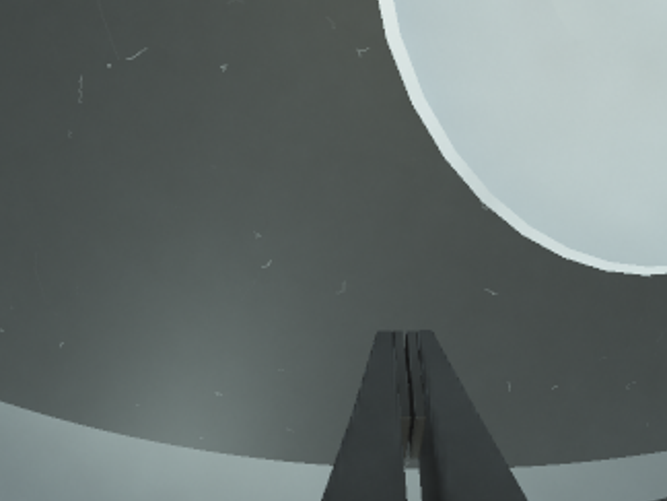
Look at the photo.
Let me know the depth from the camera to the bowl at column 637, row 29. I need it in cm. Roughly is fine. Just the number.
12
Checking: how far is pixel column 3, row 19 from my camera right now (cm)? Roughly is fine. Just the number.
14
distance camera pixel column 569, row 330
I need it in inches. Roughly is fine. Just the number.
8
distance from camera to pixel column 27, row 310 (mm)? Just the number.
221
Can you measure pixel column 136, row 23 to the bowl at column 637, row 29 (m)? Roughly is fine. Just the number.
0.17
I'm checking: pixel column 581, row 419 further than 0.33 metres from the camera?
No.
